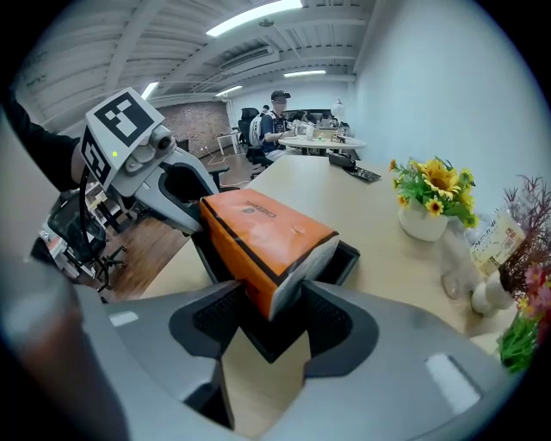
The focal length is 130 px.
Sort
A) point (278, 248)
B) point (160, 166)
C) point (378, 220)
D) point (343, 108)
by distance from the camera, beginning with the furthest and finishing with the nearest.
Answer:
point (343, 108)
point (378, 220)
point (160, 166)
point (278, 248)

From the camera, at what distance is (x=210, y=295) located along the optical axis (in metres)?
0.061

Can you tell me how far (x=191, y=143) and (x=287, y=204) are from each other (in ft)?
19.156

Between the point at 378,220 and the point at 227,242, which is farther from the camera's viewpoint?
the point at 378,220

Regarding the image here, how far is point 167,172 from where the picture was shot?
0.143m

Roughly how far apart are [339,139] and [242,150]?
471.5 cm

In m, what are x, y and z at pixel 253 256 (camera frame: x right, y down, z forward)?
(-0.014, 0.026, 0.082)

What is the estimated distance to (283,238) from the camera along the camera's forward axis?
94 mm

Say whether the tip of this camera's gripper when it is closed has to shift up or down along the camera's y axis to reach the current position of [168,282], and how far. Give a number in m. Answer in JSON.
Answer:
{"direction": "down", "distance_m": 0.081}

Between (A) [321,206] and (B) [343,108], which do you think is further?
(B) [343,108]

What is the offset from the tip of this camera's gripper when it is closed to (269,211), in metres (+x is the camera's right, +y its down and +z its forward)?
(0.003, -0.058, 0.008)

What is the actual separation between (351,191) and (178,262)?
0.531 meters

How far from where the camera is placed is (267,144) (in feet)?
5.679

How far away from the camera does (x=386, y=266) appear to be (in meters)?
0.188

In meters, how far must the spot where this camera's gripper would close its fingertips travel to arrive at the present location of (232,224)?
0.057

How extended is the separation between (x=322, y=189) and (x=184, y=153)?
1.304ft

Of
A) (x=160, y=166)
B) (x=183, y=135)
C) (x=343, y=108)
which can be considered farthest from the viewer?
(x=183, y=135)

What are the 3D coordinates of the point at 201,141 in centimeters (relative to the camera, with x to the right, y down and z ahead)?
(-304.8, -313.4, 451.0)

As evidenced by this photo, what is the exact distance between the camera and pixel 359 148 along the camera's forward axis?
1046 mm

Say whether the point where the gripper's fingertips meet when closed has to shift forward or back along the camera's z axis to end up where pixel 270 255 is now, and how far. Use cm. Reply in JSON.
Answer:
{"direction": "back", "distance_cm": 2.6}

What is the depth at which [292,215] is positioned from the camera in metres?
0.111

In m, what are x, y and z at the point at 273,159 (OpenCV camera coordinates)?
(-0.016, -0.850, 1.825)

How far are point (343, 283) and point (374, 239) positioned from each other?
0.133m

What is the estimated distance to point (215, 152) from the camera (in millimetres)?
5289

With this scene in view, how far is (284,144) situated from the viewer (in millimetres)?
1287

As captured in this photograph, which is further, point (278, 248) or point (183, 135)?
point (183, 135)

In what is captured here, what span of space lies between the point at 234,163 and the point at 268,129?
7.951 ft
